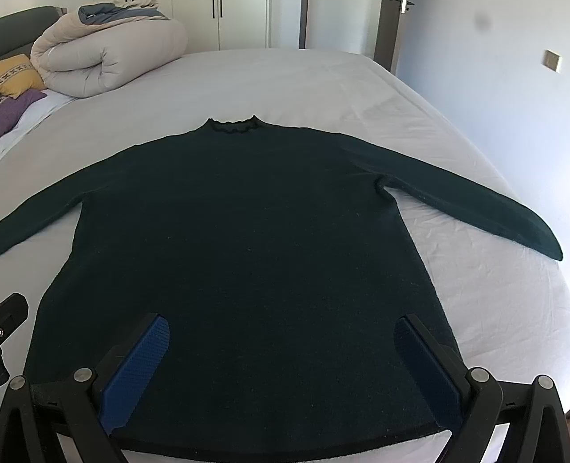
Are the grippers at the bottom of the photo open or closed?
They look open.
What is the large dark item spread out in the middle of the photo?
It is a long-sleeved top, like a sweater.
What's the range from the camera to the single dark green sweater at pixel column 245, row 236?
0.386 m
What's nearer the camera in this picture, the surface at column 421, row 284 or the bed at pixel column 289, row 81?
the surface at column 421, row 284
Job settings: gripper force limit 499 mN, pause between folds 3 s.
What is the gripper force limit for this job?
499 mN
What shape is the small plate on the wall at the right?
It is roughly square.
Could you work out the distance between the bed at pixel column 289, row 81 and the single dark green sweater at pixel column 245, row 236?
0.864 m
